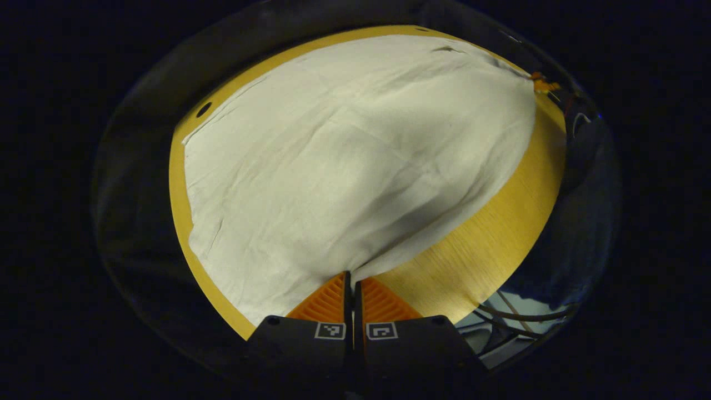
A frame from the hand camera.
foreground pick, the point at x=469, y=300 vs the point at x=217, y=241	The point at x=469, y=300
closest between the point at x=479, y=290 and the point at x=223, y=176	The point at x=479, y=290
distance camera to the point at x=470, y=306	12.2 cm
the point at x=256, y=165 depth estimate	15.2 cm
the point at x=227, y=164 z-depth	15.8 cm
